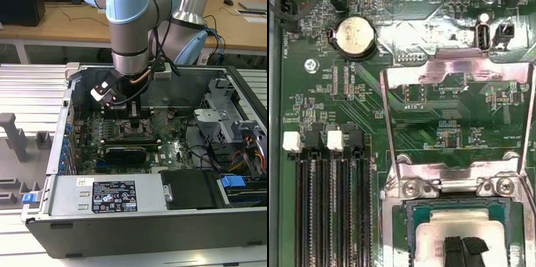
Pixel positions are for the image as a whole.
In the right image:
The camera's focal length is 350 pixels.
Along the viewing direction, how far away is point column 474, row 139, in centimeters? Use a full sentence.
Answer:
In camera coordinates, point column 474, row 139 has a depth of 17.7 centimeters.
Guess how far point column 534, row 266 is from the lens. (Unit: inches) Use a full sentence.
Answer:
Seen from the camera, point column 534, row 266 lies at a depth of 6.6 inches.
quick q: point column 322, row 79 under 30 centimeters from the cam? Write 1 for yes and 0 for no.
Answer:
1
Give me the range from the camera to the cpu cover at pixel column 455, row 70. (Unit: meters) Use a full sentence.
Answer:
The cpu cover at pixel column 455, row 70 has a depth from the camera of 0.175 meters.
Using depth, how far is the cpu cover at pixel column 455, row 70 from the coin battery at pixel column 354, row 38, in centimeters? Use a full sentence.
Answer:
A string stretched from the cpu cover at pixel column 455, row 70 to the coin battery at pixel column 354, row 38 would measure 5.4 centimeters.
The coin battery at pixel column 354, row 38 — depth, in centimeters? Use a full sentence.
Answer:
The distance between the lens and the coin battery at pixel column 354, row 38 is 18.1 centimeters.
